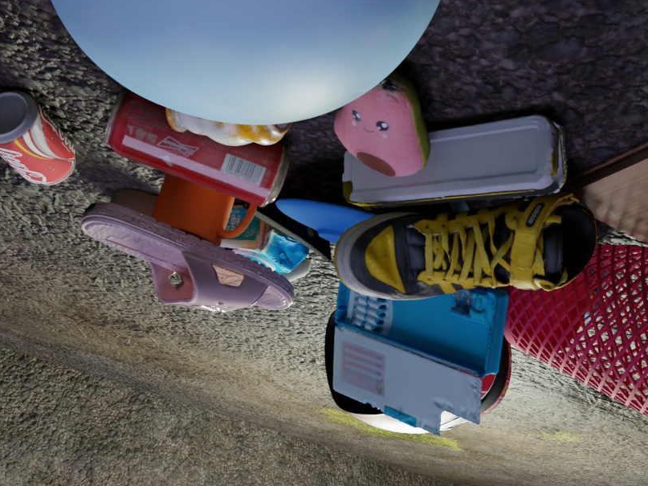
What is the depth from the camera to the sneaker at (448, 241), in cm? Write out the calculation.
Edges: (334, 265), (596, 236)
Actual size across the view ≈ 23.6 cm
Apparent size = √((596 − 334)² + (265 − 236)²) = 264 px
Focal length ≈ 740 px
Depth = focal length × actual size ÷ apparent size = 740 × 23.6 ÷ 264 = 66.2 cm
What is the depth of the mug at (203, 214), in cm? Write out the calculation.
Edges: (158, 194), (246, 228)
Actual size across the view ≈ 10.2 cm
Apparent size = √((246 − 158)² + (228 − 194)²) = 94 px
Depth = focal length × actual size ÷ apparent size = 740 × 10.2 ÷ 94 = 80.3 cm
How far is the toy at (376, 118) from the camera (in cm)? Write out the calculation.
Edges: (363, 94), (415, 173)
Actual size across the view ≈ 7.9 cm
Apparent size = √((415 − 363)² + (173 − 94)²) = 95 px
Depth = focal length × actual size ÷ apparent size = 740 × 7.9 ÷ 95 = 61.5 cm
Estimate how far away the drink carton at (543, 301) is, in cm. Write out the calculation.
Edges: (508, 302), (591, 300)
Actual size across the view ≈ 10.2 cm
Apparent size = √((591 − 508)² + (302 − 300)²) = 83 px
Depth = focal length × actual size ÷ apparent size = 740 × 10.2 ÷ 83 = 90.9 cm
